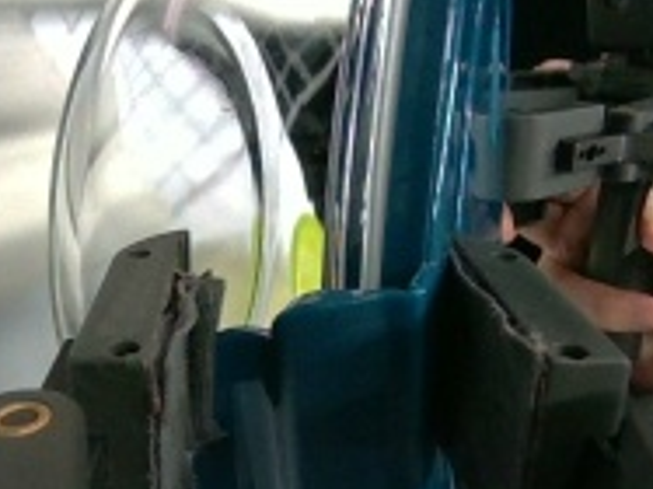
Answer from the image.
The camera is separated from the point at (595,253) by 30 cm.
Ranking the point at (577,344) and the point at (612,144) by depth, the farther comes out as the point at (612,144).
Depth comparison of the point at (378,277) and the point at (40,480): the farther is the point at (378,277).
From where the picture was taken, the point at (570,291) is about 31 cm away.
The vector from the point at (309,459) to the point at (577,344) has a length of 4 cm.
From the lens, the point at (309,459) is about 10 cm away.
The vector from the point at (570,291) to the point at (612,144) has a length of 10 cm.
